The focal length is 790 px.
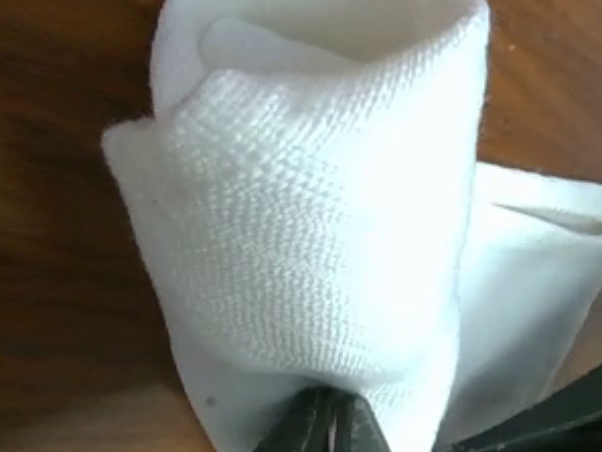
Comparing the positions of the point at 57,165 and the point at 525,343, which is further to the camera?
the point at 525,343

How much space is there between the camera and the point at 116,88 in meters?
0.109

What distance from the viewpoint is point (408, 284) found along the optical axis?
0.120 meters

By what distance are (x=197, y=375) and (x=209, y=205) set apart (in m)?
0.042

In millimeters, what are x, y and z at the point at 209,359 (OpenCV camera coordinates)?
(-15, 22, 129)

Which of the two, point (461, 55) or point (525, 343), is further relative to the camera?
point (525, 343)

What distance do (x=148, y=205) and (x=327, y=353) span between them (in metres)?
0.037

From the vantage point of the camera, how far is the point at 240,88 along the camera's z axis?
9.7 cm

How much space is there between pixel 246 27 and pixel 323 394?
0.060 meters

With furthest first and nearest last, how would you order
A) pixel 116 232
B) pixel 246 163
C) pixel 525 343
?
1. pixel 525 343
2. pixel 116 232
3. pixel 246 163

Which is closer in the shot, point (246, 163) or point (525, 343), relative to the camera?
point (246, 163)

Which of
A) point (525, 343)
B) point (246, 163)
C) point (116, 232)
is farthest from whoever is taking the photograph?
point (525, 343)

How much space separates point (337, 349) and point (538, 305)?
9.9 cm

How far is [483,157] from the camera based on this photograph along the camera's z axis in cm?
16.6

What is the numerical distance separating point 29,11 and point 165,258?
3.6cm

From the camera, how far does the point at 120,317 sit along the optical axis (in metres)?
0.129

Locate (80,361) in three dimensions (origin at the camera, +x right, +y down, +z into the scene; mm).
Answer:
(-35, 22, 129)

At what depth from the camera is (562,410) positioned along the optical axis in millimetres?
186

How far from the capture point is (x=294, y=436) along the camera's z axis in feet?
0.375

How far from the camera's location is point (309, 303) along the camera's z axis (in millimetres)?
116

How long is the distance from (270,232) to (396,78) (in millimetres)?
26

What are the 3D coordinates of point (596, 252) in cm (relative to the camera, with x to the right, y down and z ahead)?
(8.0, 0.7, 20.9)

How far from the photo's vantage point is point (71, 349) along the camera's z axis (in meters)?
0.127
